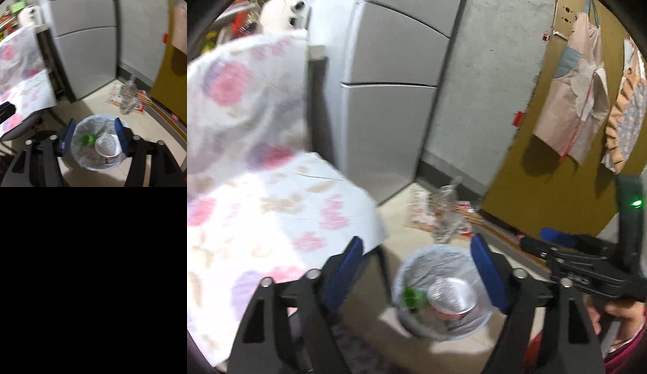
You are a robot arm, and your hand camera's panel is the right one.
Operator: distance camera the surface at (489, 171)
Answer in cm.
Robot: 90 cm
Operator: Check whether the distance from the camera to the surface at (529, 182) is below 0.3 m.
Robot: no
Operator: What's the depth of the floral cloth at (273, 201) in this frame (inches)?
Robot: 9 in
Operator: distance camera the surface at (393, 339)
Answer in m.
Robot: 0.45 m
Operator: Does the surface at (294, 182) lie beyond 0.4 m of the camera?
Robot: no
